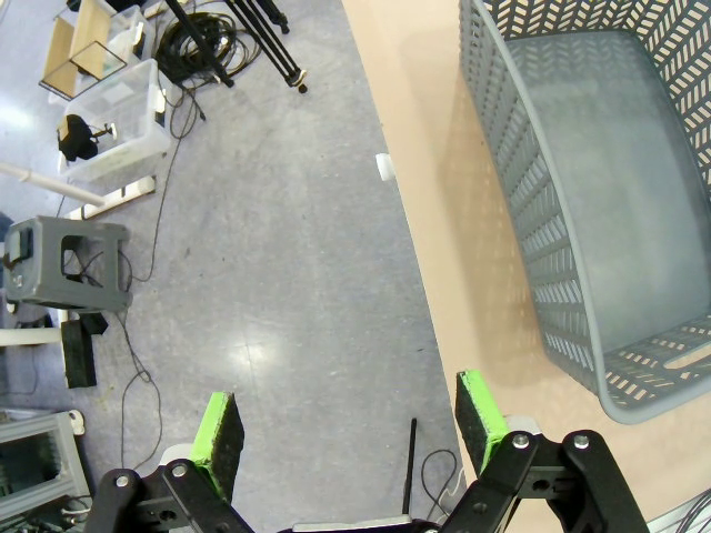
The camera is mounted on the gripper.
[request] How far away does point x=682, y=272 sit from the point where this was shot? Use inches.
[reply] 10.4 in
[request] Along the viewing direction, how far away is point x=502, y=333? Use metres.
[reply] 0.290 m
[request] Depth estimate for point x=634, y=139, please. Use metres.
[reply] 0.278 m
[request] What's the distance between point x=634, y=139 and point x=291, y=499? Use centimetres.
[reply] 134.6 cm
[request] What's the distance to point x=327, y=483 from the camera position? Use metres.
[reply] 1.169 m
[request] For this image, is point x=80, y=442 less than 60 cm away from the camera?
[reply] no
